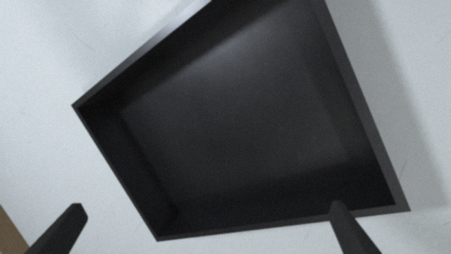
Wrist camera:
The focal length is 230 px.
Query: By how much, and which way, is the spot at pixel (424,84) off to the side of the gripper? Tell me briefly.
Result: My estimate is 148 mm right.
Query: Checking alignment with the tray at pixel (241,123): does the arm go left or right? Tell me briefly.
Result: Easy: right.
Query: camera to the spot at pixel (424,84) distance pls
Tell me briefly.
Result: 160 mm.
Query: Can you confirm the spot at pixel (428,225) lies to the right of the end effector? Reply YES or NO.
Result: YES.
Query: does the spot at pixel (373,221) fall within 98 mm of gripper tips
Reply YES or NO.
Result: NO.
